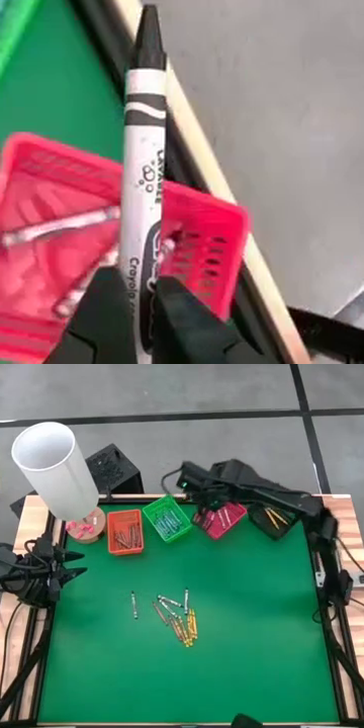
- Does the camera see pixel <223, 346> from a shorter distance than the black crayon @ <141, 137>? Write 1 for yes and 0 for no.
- 1
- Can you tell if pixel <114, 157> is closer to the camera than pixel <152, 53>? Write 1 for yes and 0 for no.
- 0
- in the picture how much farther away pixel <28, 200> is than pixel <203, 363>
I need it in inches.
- That's about 8.0 inches.
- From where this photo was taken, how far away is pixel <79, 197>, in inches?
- Approximately 11.2 inches.
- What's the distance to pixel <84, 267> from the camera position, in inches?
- It's roughly 11.0 inches from the lens.
